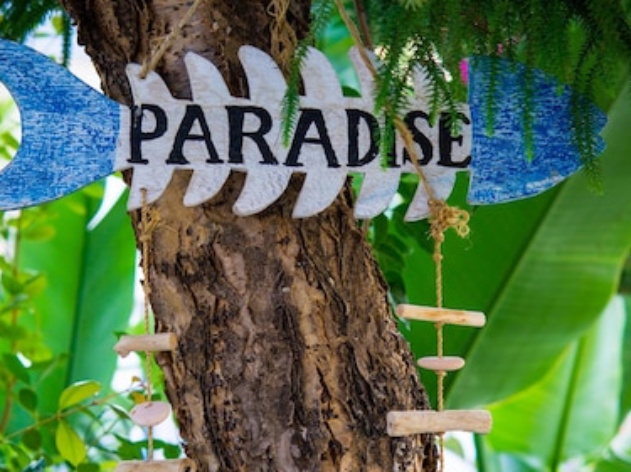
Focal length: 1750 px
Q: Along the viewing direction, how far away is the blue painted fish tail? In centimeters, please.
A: 106.1 cm
